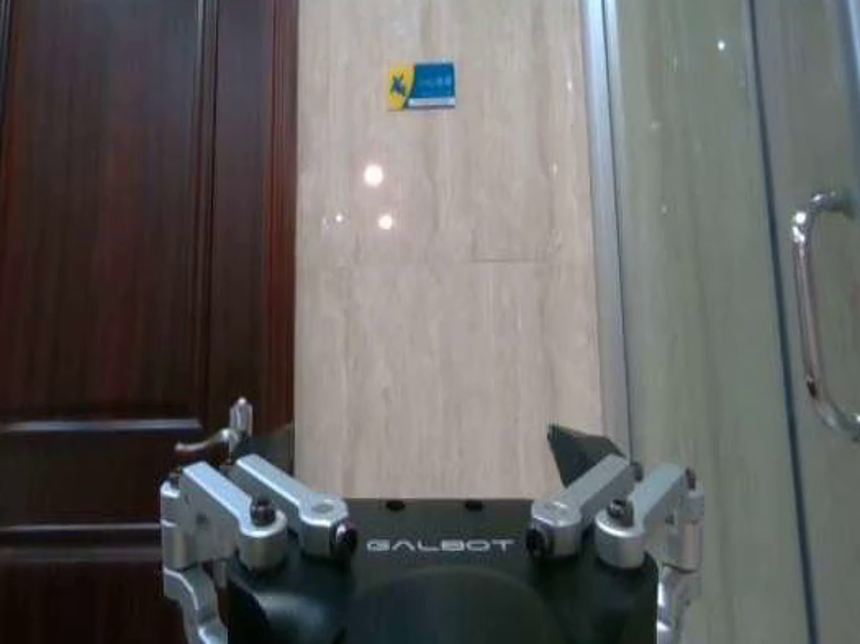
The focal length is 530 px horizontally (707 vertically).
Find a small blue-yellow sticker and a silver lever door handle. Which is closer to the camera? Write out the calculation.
Small blue-yellow sticker: at (413, 84), depth ~ 92.0 cm
Silver lever door handle: at (857, 426), depth ~ 42.2 cm
Depths: 42.2 < 92.0
Closer to the camera: silver lever door handle
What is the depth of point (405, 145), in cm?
90.7
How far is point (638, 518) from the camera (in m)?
0.12
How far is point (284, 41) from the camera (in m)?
0.92
